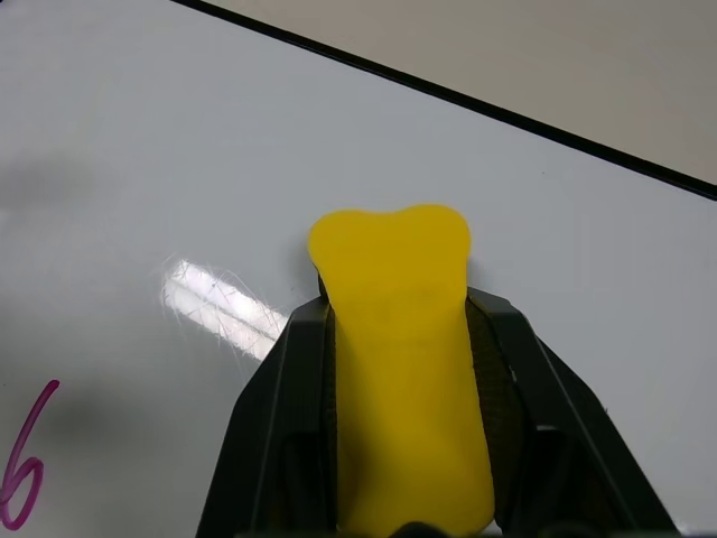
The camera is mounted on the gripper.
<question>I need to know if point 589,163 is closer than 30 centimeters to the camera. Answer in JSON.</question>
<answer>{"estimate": true}</answer>
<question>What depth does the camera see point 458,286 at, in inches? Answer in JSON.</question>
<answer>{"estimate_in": 3.7}</answer>
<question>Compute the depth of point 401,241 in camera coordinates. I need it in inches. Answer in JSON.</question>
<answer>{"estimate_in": 3.9}</answer>
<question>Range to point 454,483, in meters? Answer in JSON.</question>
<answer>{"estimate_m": 0.076}</answer>
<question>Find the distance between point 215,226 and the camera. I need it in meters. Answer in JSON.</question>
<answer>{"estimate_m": 0.122}</answer>
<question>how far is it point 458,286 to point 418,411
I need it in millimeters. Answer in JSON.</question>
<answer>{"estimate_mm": 27}</answer>
